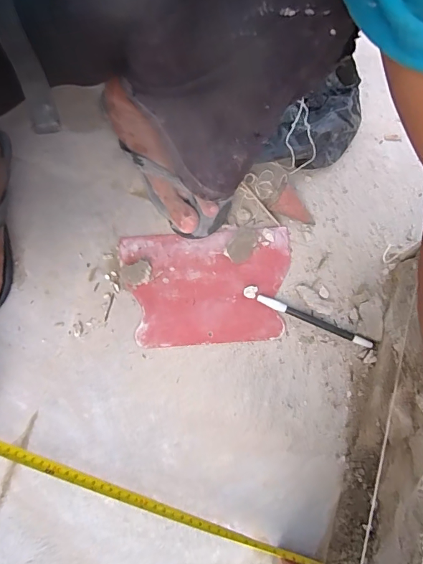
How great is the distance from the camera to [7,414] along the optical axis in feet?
1.522

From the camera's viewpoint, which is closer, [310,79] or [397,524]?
[310,79]

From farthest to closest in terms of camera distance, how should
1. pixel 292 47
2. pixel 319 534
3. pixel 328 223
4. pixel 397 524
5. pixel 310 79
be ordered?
1. pixel 328 223
2. pixel 319 534
3. pixel 397 524
4. pixel 310 79
5. pixel 292 47

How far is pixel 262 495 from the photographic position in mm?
445

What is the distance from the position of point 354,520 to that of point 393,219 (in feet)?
1.203

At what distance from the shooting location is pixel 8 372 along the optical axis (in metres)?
0.479

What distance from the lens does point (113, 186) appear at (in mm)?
539

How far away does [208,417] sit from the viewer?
0.465 m

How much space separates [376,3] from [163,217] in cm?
39.2

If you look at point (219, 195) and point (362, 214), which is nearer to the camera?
point (219, 195)

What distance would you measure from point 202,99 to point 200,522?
410mm

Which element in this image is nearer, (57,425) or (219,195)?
(219,195)

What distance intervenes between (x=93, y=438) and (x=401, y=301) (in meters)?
0.383

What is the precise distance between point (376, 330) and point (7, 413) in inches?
17.40

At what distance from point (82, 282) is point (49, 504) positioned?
253 millimetres

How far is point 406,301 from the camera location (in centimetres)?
43.9

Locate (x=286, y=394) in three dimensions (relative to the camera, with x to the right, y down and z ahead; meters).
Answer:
(0.089, 0.133, 0.474)

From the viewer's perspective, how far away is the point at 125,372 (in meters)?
0.477

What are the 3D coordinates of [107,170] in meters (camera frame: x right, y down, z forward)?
(-0.142, -0.152, 0.547)

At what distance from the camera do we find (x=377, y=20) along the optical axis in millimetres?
165

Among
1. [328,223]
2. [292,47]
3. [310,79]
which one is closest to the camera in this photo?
[292,47]

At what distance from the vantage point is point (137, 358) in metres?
0.481

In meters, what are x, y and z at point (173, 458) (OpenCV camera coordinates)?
(-0.044, 0.201, 0.455)
